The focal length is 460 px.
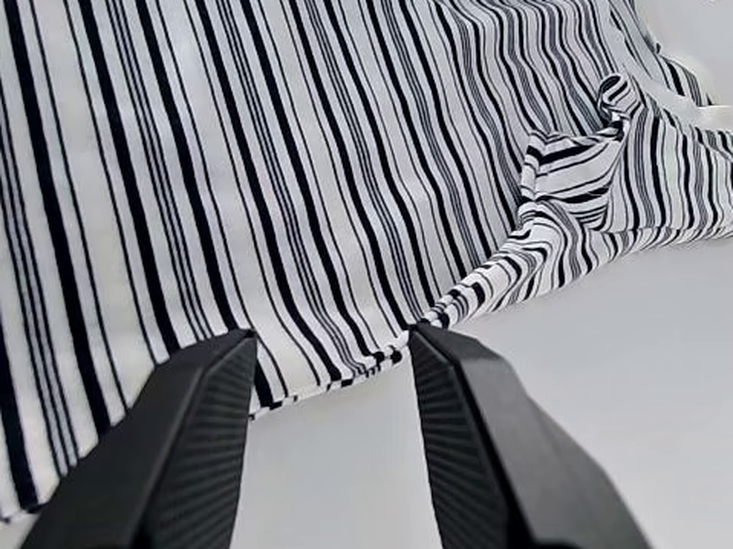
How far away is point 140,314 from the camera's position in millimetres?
121

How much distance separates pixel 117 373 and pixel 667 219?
246 millimetres

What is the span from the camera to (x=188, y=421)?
2.54 inches

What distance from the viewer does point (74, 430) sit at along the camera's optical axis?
0.344 ft

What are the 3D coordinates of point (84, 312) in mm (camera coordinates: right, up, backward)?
(-71, -10, -115)

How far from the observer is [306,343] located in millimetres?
137

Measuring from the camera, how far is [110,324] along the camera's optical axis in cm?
11.7

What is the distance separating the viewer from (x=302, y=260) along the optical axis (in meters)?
0.146

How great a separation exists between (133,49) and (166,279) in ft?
0.244

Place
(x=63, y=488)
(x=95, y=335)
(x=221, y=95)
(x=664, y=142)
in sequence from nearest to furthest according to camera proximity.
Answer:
(x=63, y=488) < (x=95, y=335) < (x=221, y=95) < (x=664, y=142)

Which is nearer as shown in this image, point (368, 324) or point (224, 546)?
point (224, 546)

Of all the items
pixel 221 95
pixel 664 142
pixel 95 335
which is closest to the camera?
pixel 95 335

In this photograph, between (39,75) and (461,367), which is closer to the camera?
(461,367)

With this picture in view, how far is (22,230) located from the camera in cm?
11.4

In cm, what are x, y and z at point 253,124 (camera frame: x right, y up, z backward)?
(-3.8, 5.0, -15.3)

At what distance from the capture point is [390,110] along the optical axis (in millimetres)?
182

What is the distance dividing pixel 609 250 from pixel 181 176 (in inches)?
7.05

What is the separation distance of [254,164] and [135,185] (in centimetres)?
3.6

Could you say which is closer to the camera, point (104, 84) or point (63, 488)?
point (63, 488)

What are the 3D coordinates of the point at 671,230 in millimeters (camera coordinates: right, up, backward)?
(148, 22, -232)

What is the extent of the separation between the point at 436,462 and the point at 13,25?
16.0 centimetres

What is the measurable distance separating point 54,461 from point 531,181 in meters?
0.192

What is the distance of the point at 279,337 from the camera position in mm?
134
